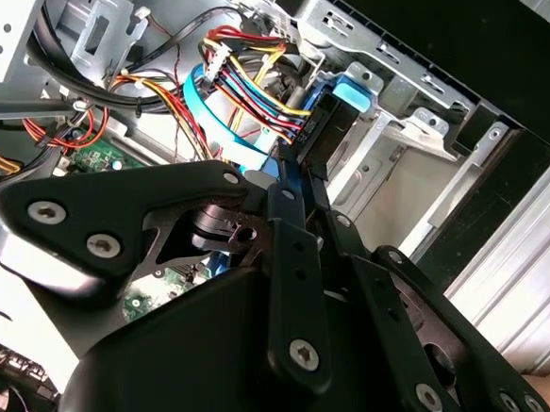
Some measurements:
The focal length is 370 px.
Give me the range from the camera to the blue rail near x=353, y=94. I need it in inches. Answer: 6.4 in
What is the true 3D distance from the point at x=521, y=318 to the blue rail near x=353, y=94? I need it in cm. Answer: 33.6 cm
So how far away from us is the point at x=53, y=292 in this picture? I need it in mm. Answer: 67 mm
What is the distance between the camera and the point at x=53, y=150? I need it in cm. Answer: 31.7 cm
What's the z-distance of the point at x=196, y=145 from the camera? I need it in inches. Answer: 10.3 in
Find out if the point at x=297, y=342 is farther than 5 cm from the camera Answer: yes
